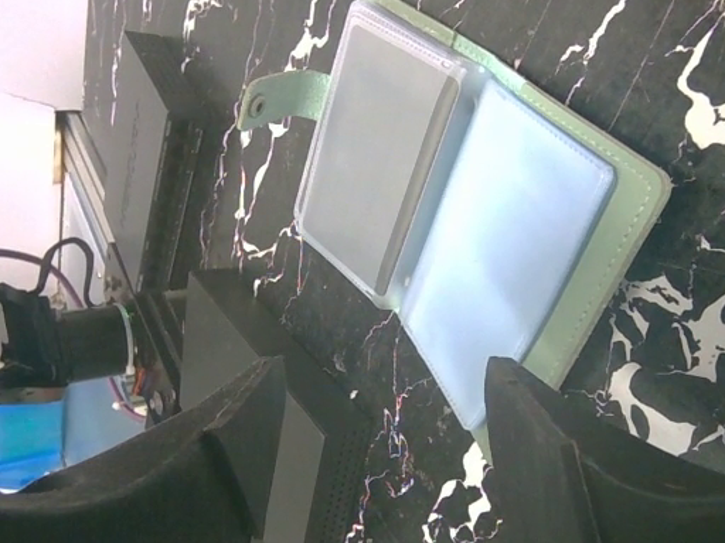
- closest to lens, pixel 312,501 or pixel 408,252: pixel 408,252
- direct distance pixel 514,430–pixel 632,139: 3.7 inches
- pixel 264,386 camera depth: 5.1 inches
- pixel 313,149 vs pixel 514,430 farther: pixel 313,149
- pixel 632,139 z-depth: 6.3 inches
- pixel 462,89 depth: 7.6 inches
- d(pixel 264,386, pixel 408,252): 4.1 inches
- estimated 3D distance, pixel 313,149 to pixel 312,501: 6.1 inches
